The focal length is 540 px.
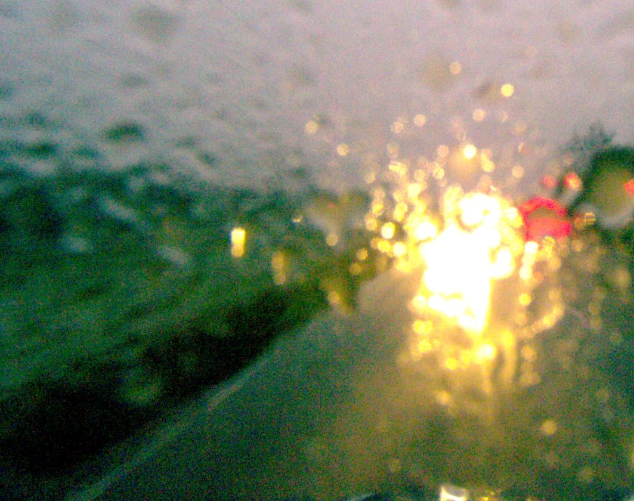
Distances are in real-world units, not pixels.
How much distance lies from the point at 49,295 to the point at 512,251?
33.8 meters

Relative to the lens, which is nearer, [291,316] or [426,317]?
[426,317]

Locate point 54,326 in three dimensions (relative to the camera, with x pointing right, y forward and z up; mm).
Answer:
(-11826, 30792, -3552)

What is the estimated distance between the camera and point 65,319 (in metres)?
32.8

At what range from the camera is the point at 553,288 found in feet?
36.0

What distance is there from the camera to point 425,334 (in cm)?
747

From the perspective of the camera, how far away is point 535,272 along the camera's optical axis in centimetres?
1403

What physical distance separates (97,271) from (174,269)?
7052mm

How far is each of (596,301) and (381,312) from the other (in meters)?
4.01

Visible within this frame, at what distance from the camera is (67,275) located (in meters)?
58.2

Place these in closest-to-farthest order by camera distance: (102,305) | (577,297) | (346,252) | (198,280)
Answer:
(577,297)
(102,305)
(198,280)
(346,252)

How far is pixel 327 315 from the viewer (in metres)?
10.1

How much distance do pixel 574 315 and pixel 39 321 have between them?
30.0m

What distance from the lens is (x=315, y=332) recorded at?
27.7 ft

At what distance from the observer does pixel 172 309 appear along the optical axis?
111 feet

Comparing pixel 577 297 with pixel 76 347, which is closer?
pixel 577 297

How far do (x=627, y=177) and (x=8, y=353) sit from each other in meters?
31.7

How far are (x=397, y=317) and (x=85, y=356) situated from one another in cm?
1771

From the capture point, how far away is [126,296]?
134 ft

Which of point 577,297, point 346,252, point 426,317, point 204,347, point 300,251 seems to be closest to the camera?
point 204,347

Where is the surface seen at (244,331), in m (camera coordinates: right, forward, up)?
(-0.88, 8.42, -1.15)

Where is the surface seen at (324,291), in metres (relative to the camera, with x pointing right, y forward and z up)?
(0.34, 12.37, -0.90)

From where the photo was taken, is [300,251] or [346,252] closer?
[346,252]
